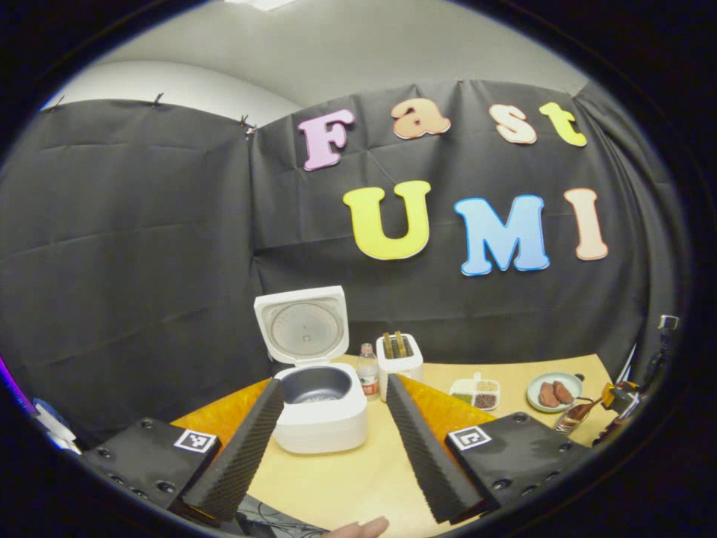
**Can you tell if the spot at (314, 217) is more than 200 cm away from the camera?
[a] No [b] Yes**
[a]

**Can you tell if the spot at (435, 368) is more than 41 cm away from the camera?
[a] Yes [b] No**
[a]

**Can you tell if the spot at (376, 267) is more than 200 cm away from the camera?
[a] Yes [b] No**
[b]

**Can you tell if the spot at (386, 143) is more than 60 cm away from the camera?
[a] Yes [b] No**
[a]

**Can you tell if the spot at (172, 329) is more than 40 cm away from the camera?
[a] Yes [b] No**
[a]

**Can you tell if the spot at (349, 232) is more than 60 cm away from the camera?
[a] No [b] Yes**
[b]

